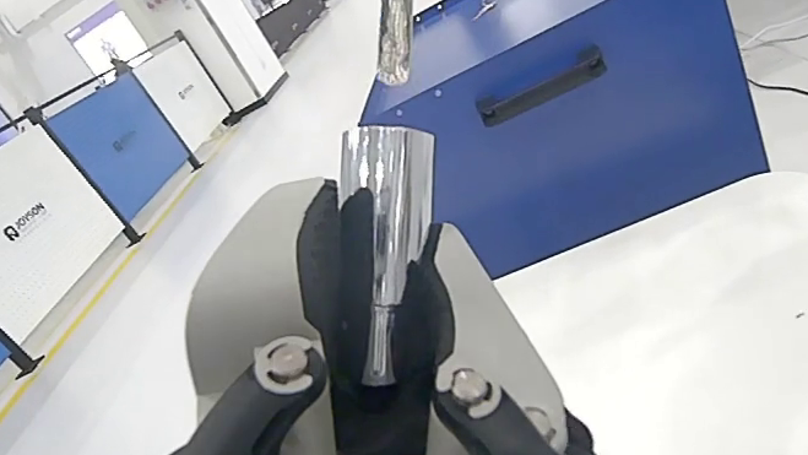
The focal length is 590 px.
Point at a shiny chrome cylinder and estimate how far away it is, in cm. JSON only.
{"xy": [384, 161], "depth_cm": 12.1}
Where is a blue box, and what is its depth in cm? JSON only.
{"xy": [580, 93], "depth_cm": 63.5}
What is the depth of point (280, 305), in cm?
10.0
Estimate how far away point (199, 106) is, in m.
5.951
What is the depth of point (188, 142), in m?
5.517
